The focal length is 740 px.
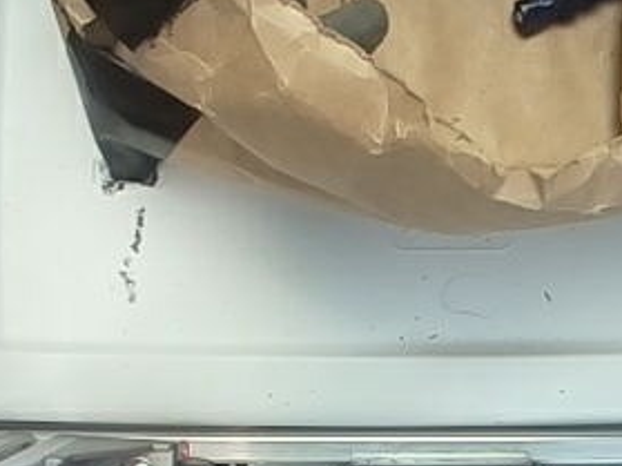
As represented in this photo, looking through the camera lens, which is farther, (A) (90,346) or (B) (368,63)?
(A) (90,346)

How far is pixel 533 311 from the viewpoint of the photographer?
0.272 meters

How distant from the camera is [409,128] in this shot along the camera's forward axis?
0.160 m

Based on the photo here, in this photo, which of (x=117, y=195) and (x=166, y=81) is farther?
(x=117, y=195)

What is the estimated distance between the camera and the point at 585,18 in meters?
0.283

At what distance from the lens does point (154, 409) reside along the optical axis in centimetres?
27.7

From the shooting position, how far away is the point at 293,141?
6.91 inches

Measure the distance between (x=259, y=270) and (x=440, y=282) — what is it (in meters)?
0.068

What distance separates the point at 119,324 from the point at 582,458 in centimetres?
18.3

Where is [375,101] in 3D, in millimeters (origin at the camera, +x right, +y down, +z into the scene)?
(14, -28, 160)

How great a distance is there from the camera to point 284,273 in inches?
10.99

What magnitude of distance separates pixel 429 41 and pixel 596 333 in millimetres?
128

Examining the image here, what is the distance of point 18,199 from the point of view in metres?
0.288

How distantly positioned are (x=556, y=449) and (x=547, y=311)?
0.171 feet

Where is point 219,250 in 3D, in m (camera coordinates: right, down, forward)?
(-0.035, 0.007, 0.281)

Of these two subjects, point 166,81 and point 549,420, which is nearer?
point 166,81

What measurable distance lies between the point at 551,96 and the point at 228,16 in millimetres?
160

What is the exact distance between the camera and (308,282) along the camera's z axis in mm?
278

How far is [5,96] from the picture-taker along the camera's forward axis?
11.50 inches

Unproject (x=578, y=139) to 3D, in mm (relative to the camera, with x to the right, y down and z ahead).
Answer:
(102, -36, 278)

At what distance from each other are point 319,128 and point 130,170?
0.130m
